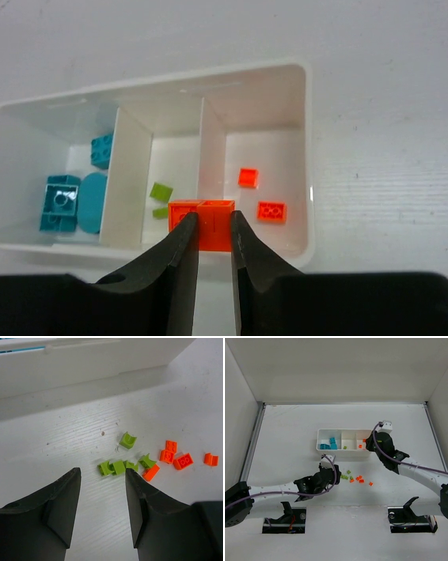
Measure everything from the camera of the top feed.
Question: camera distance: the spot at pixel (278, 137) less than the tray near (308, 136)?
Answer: no

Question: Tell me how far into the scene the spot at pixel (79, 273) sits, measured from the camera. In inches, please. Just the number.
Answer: 13.3

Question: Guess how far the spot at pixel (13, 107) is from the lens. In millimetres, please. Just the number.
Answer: 311

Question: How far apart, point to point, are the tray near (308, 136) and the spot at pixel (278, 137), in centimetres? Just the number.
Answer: 10.2

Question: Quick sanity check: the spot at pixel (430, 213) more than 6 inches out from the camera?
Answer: yes

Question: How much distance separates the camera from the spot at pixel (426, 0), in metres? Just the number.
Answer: 0.292

